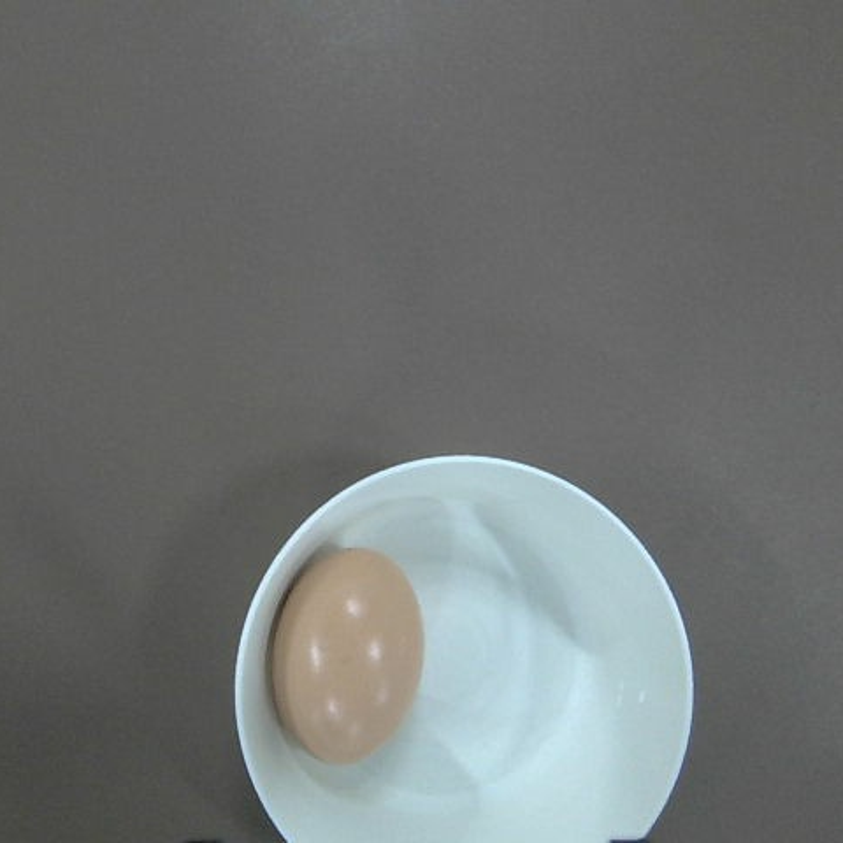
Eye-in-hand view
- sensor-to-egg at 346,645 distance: 0.218m
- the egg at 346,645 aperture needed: 0.041m
